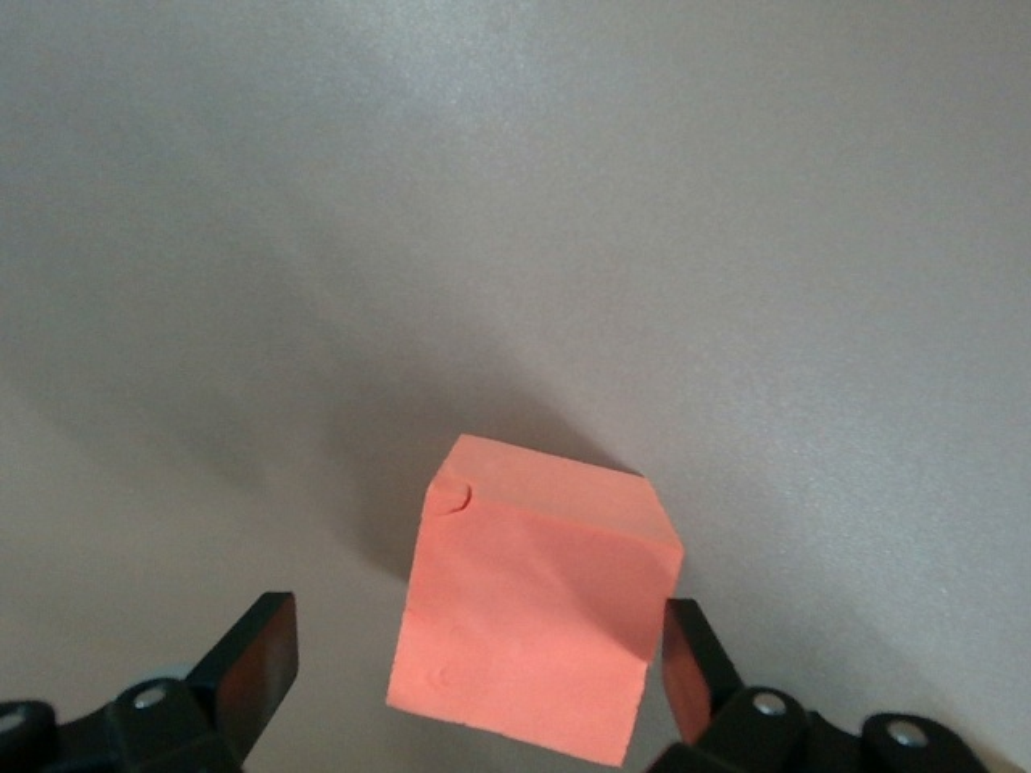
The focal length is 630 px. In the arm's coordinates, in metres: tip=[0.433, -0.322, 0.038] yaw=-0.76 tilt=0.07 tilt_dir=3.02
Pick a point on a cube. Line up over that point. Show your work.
Cube: at (540, 619)
Spot straight below the gripper: (481, 629)
Gap right in the image: about 0.016 m
Gap up in the image: about 0.010 m
Image right, in the arm's axes = (cos(yaw), sin(yaw)) = (cos(-0.76), sin(-0.76)) = (0.725, -0.689)
Image up, in the arm's axes = (-sin(yaw), cos(yaw)) = (0.689, 0.725)
Move = gap right * image right + gap up * image up = 0.016 * (0.725, -0.689) + 0.010 * (0.689, 0.725) = (0.018, -0.004) m
New position = tip + move = (0.433, -0.322) + (0.018, -0.004) = (0.451, -0.326) m
Distance to move = sqrt(0.018^2 + (-0.004)^2) = 0.018 m
Already lined up (within 0.02 m)? 0.018 < 0.02, so yes
